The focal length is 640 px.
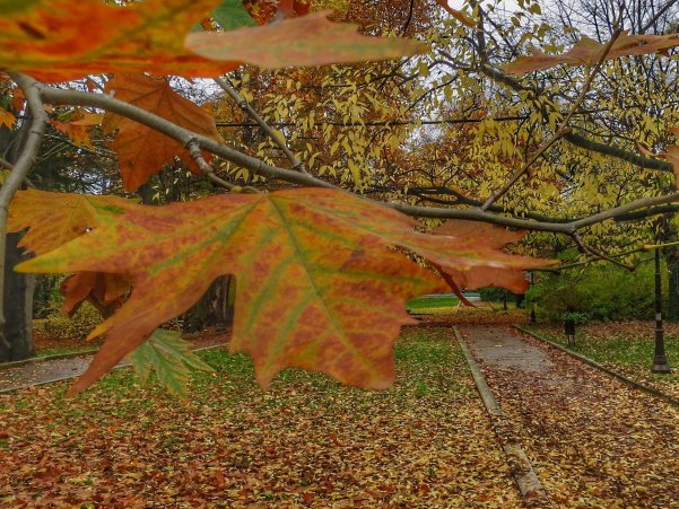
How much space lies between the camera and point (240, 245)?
0.52 metres

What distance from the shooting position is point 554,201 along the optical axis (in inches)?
437

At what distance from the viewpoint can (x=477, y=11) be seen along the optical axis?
5364 millimetres

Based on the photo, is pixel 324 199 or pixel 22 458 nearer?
pixel 324 199

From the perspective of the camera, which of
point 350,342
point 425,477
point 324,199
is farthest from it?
point 425,477

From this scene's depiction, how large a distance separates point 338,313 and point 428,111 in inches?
284

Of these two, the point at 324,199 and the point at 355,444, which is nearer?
the point at 324,199

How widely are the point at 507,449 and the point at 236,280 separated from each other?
7290mm

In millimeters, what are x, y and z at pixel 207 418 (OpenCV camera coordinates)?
(-1785, 2228, 8962)

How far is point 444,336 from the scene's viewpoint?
18.6 metres

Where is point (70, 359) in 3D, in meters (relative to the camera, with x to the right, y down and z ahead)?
(-6.10, 2.39, 15.26)

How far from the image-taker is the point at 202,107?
38.8 inches

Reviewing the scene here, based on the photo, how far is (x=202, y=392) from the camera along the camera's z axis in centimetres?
1067

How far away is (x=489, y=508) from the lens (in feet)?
18.6

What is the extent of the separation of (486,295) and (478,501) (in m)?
17.8

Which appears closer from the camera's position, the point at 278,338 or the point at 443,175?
the point at 278,338

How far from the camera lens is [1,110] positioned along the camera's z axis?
2305 millimetres

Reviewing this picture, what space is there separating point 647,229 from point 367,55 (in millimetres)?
10986

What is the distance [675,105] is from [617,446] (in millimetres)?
5174

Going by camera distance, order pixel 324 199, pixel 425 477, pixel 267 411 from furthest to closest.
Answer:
pixel 267 411 > pixel 425 477 > pixel 324 199

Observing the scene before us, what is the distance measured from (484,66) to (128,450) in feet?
19.0

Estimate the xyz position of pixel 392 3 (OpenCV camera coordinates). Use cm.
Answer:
(120, -566, 1437)

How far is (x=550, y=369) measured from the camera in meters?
12.2
